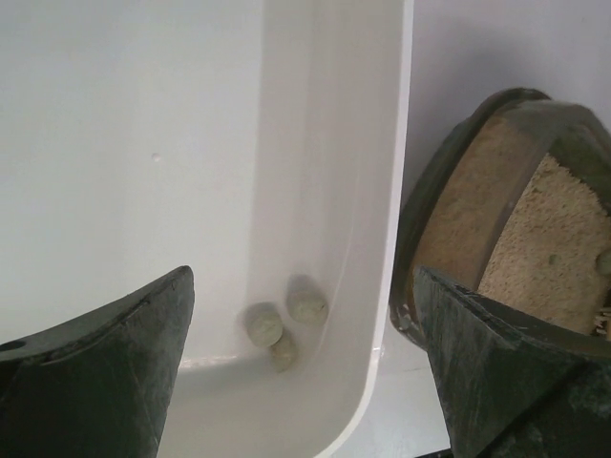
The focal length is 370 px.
The white tub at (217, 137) right of the gripper? (Y/N)
N.
How far into the scene is the white tub, counting from the camera?
0.305 m.
Horizontal alignment with the litter box at (544, 126) requires moving which way, left or right?
Right.
What is the forward (approach-axis) distance from the jaw tips to the litter box at (544, 126)?
0.163 m.
